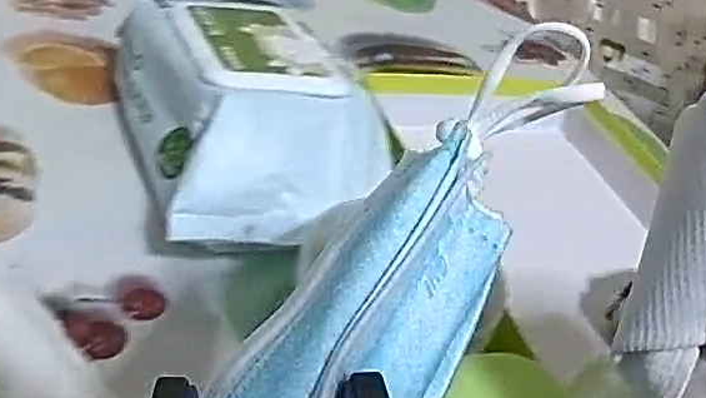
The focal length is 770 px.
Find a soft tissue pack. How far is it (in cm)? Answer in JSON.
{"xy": [253, 125], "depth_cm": 29.7}
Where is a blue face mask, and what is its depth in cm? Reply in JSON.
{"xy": [391, 301], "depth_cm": 13.1}
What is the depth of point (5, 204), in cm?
32.6
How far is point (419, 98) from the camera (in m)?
0.415
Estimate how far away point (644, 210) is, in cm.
39.0
